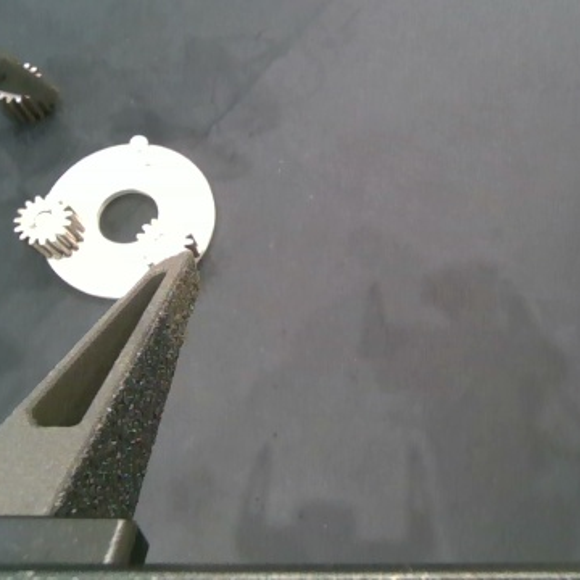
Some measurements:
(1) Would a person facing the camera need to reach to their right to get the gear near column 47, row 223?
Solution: Yes
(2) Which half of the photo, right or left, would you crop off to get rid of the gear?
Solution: Left
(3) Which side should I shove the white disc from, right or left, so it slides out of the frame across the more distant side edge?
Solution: Left
